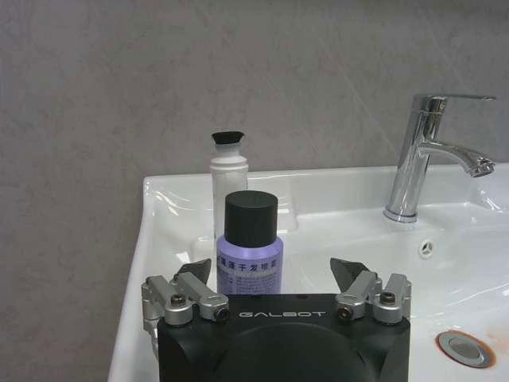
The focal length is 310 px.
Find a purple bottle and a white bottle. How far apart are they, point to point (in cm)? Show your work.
Purple bottle: at (250, 248), depth ~ 19.4 cm
White bottle: at (228, 166), depth ~ 31.1 cm
Gap across the image ~ 6.5 cm
Depth gap = 31.1 - 19.4 = 11.7 cm
Straight-line distance = sqrt(gap across the image**2 + depth gap**2) = sqrt(6.5**2 + 11.7**2) = 13.4 cm
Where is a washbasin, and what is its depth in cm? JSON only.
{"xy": [451, 254], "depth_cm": 47.6}
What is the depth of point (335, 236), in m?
0.446
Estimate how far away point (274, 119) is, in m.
0.476
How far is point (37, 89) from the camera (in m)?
0.384
